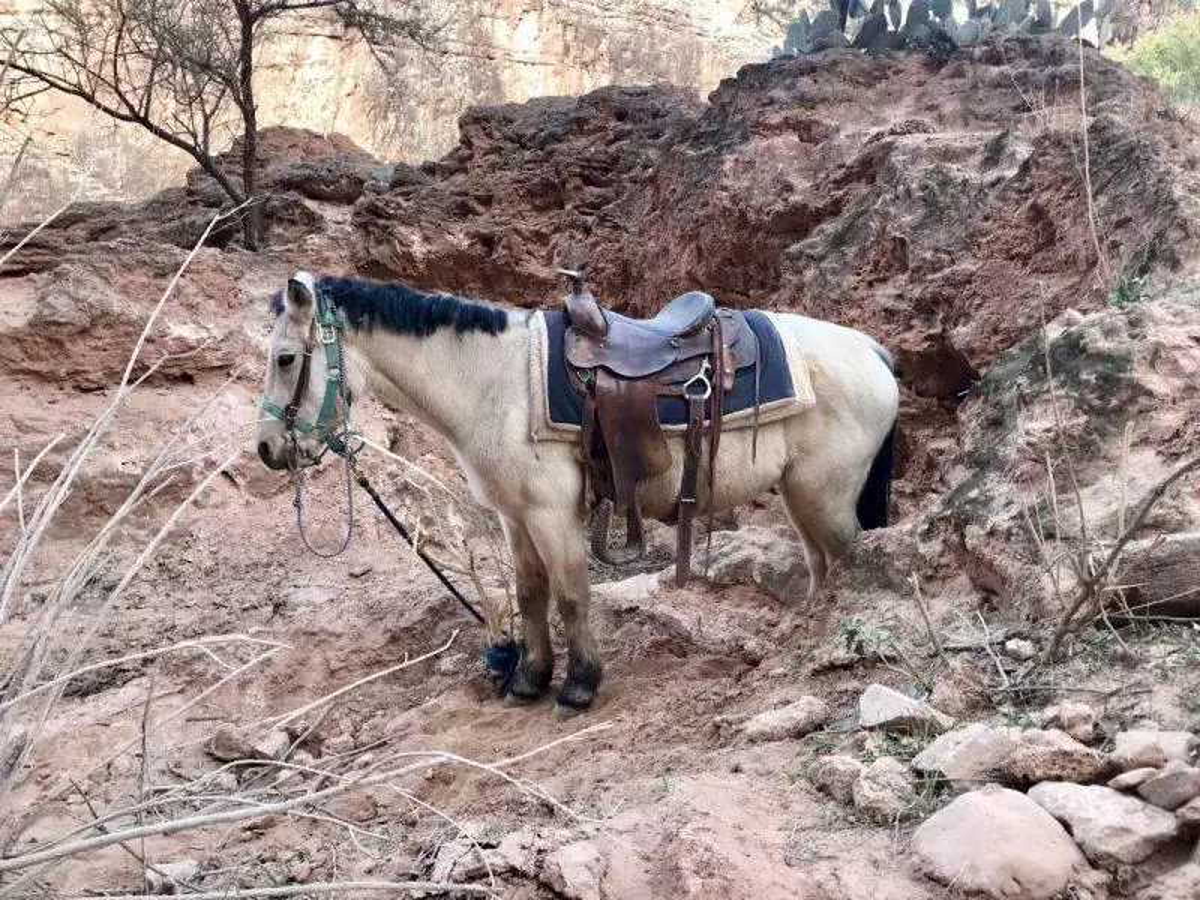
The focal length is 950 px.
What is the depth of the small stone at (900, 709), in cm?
278.1
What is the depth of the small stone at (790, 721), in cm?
315.6
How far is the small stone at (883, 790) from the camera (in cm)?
246.1
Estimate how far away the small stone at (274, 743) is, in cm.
416.4
